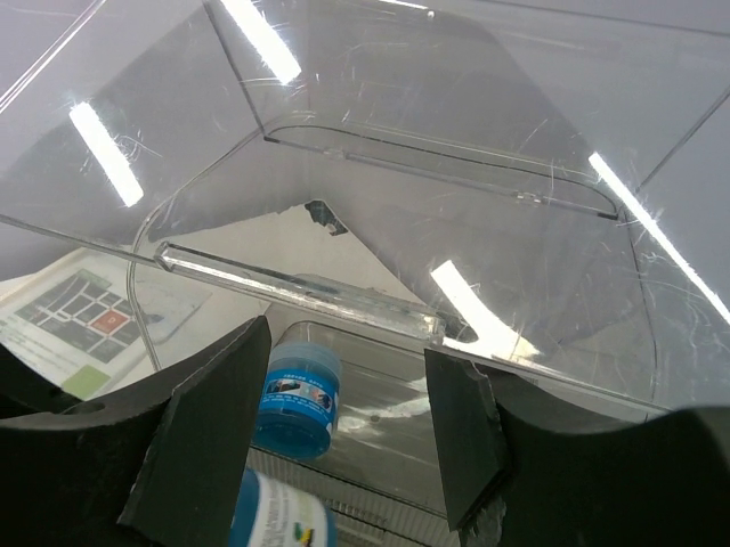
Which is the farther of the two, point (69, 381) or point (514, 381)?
point (69, 381)

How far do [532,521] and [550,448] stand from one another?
18mm

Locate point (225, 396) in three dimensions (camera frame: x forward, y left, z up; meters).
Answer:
(0.104, 0.033, -0.027)

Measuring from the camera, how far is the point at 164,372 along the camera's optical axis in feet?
0.317

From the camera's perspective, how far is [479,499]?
0.081 m

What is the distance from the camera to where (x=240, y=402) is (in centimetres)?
11.5

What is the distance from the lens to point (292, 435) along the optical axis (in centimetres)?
32.4

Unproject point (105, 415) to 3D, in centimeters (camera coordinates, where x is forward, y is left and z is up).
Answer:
(7.0, 4.1, -2.1)

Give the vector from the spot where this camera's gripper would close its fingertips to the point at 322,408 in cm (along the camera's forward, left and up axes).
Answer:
(18.2, 2.6, -7.9)

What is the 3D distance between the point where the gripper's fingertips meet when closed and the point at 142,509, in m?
0.089

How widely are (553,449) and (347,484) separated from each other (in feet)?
0.924

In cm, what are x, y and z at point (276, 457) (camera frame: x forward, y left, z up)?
(31.4, 6.3, -12.5)

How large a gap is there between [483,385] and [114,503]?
0.065 metres

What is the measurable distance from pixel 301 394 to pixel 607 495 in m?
0.299

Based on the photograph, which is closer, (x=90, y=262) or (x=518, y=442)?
(x=518, y=442)

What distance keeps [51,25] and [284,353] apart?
49.7cm

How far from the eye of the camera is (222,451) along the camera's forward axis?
10.3 centimetres

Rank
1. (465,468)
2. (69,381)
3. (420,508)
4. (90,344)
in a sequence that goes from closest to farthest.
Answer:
1. (465,468)
2. (420,508)
3. (69,381)
4. (90,344)

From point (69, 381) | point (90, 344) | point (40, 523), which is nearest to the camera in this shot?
point (40, 523)

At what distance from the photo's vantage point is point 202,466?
0.296ft

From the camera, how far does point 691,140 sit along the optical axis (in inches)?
12.10

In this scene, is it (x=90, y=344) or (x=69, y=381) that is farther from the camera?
(x=90, y=344)

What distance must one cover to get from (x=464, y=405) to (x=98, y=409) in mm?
68

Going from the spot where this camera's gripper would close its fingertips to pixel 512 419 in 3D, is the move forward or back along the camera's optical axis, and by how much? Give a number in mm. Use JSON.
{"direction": "back", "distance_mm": 79}

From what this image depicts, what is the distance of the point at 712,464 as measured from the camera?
32 millimetres

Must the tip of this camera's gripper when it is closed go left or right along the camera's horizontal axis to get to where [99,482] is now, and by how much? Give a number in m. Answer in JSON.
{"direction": "left", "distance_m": 0.028}

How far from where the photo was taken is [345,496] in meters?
0.311
